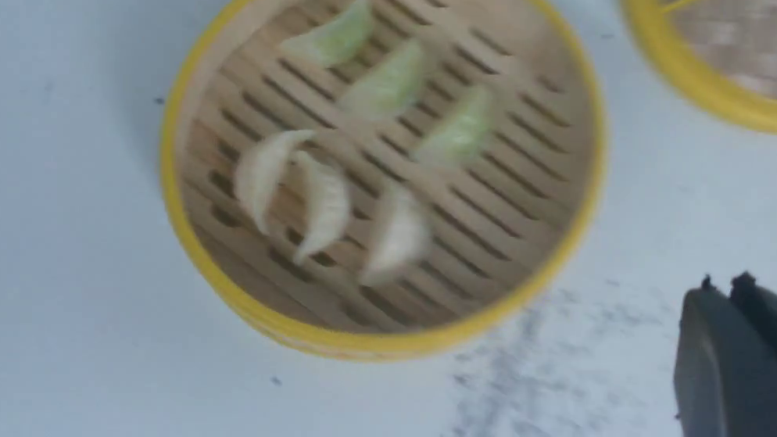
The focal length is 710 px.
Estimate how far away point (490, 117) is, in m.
0.407
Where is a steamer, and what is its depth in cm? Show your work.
Position in the image: (191, 218)
Edges: (209, 284), (557, 13)
Apparent span = sqrt((557 - 209)^2 + (284 - 13)^2) = 441 px
True span: about 23.0 cm
Distance from the camera = focal length * true span / apparent span = 710 * 23.0 / 441 = 37.0 cm
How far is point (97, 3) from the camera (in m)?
0.435
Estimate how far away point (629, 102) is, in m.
0.457
